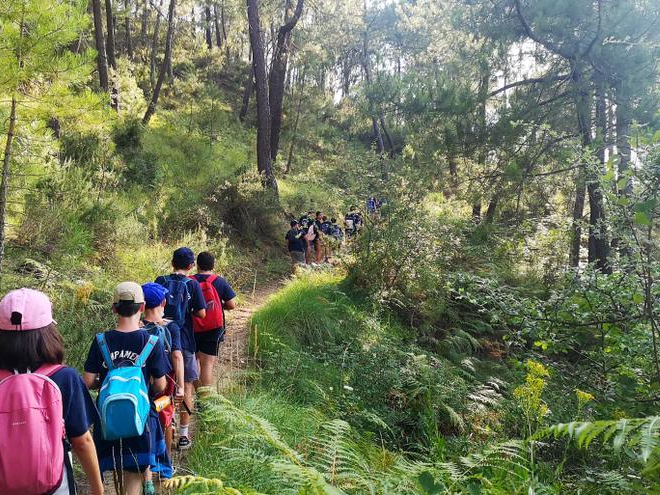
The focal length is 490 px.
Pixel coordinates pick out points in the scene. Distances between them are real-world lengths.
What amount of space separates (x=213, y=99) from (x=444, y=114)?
16089mm

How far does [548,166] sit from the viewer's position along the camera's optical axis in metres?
11.0

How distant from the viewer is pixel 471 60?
35.8 feet

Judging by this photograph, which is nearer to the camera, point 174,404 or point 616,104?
point 174,404

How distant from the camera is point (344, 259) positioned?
9.70 metres

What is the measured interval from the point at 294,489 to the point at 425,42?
30223mm

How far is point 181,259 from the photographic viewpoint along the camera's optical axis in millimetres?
4265

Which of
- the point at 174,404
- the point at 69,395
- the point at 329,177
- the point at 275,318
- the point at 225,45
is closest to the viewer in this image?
the point at 69,395

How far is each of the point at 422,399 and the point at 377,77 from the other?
7.00 meters

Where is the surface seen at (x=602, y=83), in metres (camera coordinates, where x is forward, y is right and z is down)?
(8.59, 4.59, -2.77)

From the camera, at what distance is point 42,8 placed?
5070 millimetres

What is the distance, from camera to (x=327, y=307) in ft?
26.2

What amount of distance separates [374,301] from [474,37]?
6364mm

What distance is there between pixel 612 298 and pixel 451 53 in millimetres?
11998

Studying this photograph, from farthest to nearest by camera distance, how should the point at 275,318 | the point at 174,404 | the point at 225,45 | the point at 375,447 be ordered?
the point at 225,45 > the point at 275,318 > the point at 375,447 > the point at 174,404

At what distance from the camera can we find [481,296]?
5.69 meters

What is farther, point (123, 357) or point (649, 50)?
point (649, 50)

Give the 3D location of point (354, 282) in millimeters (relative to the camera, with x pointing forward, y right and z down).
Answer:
(9301, 450, 662)

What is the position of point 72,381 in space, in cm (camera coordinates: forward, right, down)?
(202, -110, 57)

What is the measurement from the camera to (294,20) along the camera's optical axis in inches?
591

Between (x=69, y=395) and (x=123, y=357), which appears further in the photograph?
(x=123, y=357)

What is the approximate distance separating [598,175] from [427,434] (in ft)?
9.65

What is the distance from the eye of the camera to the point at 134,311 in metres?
2.93
